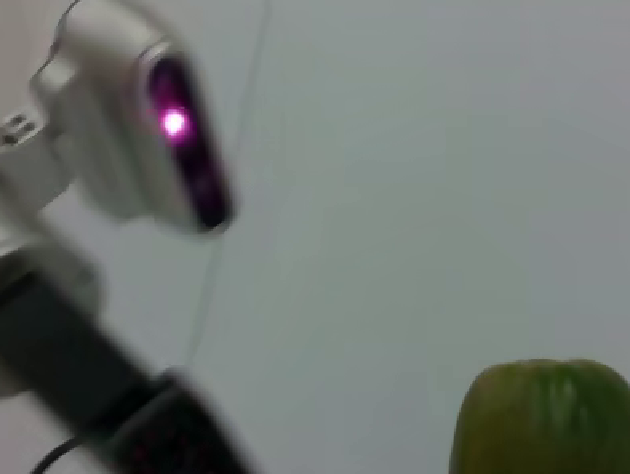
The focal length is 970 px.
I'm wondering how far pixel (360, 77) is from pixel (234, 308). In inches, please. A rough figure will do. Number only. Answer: 6
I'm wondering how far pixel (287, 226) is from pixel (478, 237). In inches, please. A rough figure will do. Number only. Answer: 5
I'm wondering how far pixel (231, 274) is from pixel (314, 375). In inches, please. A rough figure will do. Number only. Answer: 4
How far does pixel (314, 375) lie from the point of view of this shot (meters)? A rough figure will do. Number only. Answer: 0.53
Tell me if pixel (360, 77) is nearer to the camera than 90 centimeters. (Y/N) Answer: Y
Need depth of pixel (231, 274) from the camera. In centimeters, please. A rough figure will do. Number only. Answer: 59
